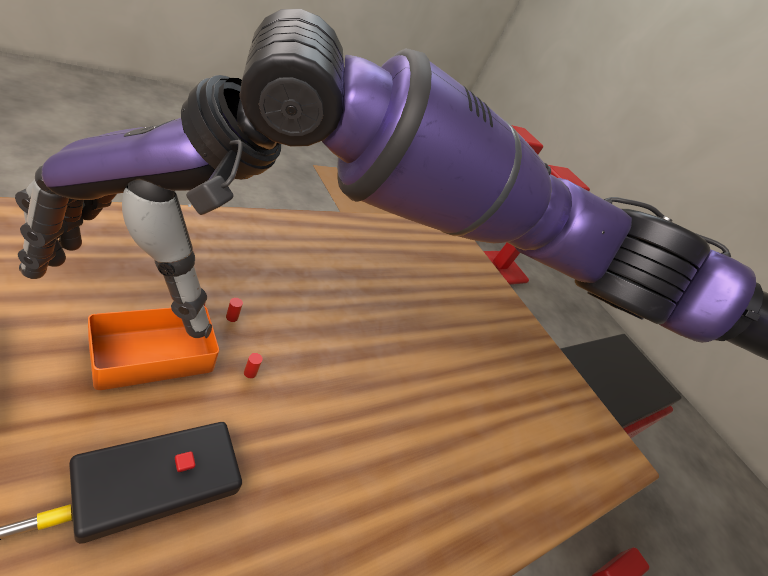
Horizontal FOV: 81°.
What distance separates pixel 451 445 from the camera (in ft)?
2.435

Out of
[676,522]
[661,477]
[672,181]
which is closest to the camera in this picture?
[676,522]

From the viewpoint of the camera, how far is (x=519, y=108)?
3477mm

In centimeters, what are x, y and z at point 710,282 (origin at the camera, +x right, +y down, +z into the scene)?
(38.3, -0.6, 52.8)

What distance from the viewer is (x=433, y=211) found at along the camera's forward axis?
0.427 meters

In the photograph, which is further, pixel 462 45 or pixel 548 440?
pixel 462 45

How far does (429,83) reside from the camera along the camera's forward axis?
1.202 feet

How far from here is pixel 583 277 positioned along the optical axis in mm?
535

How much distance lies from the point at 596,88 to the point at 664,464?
2318mm

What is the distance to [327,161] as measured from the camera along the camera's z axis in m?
2.891

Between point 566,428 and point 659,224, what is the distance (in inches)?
20.09

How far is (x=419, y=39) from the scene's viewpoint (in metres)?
3.295

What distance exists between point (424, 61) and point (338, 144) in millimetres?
100

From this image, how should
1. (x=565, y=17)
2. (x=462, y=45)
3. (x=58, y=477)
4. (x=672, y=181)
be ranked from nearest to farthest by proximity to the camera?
(x=58, y=477) < (x=672, y=181) < (x=565, y=17) < (x=462, y=45)

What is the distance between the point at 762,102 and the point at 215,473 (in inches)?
117.80

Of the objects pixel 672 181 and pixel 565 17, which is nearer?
pixel 672 181

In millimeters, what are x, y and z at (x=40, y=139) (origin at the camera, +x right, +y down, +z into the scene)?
(-1520, -657, 1992)

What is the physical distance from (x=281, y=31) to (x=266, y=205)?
6.724 ft

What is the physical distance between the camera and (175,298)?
0.494 m

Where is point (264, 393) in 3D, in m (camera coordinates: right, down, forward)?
(-0.178, 0.157, 0.671)

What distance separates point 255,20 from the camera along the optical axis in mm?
2726

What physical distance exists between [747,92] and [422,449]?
2.753m

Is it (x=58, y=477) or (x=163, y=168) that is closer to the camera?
(x=163, y=168)
